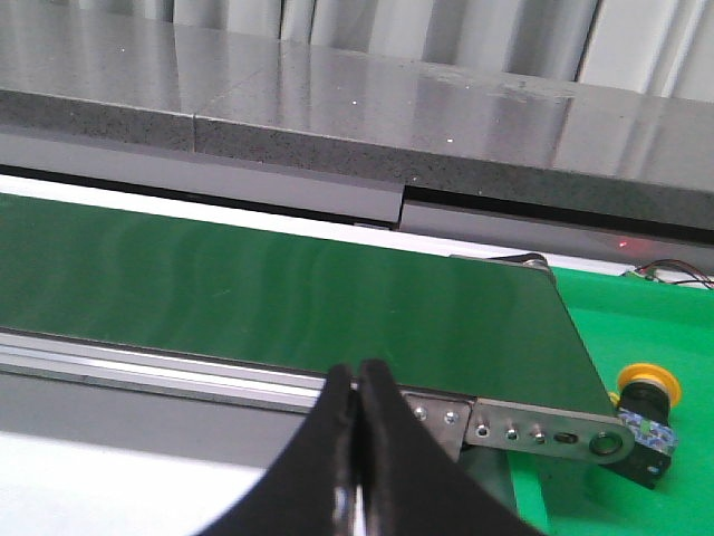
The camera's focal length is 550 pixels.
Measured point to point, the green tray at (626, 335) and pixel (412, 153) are 0.257m apart.
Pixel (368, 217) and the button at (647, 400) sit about 0.333m from each other.
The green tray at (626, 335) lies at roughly 0.475m from the camera.
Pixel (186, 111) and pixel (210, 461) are 0.379m apart.
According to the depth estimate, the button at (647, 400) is 0.351m from the camera.
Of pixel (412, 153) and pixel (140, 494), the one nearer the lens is pixel (140, 494).
